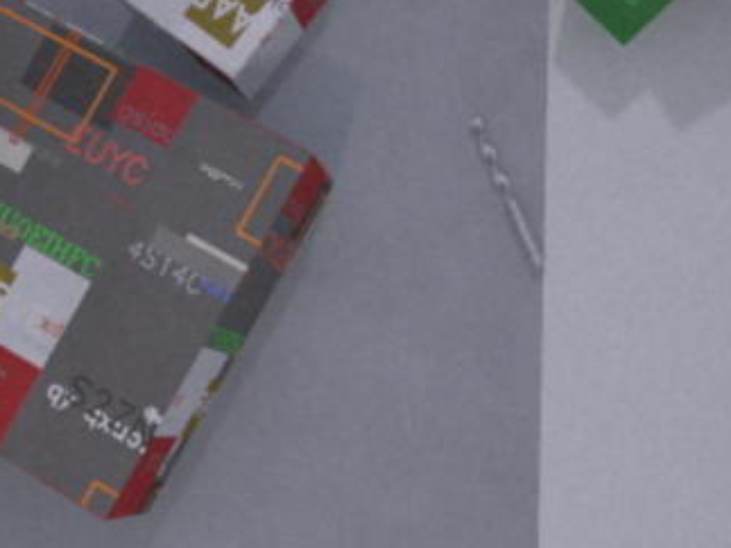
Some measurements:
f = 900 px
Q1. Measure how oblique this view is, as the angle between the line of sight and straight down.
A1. 15°

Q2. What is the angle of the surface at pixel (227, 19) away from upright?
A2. 90°

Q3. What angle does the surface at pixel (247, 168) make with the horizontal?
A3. 0°

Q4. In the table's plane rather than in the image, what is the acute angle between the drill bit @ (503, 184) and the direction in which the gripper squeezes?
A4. 68°

